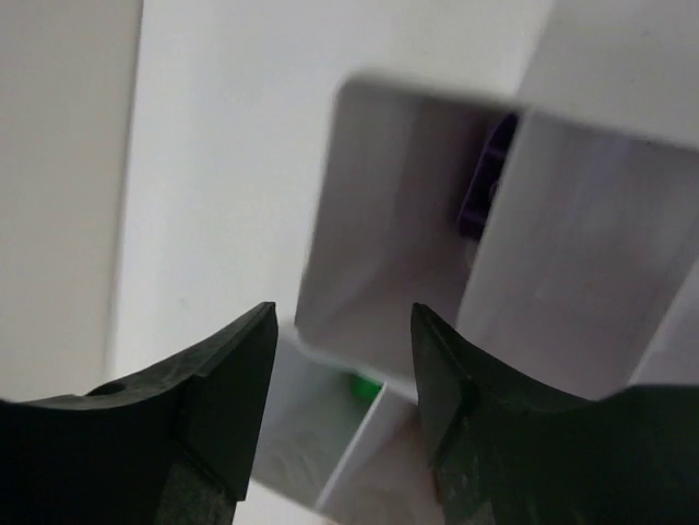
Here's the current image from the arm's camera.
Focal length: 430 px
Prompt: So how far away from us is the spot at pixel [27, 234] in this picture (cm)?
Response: ~45.3cm

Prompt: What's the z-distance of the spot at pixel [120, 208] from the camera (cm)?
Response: ~51.8cm

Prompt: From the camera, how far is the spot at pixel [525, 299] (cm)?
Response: ~23.1cm

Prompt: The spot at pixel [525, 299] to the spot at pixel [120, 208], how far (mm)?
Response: ~484mm

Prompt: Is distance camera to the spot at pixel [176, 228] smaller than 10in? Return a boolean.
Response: False

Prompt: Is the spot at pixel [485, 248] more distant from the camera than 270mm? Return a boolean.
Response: False

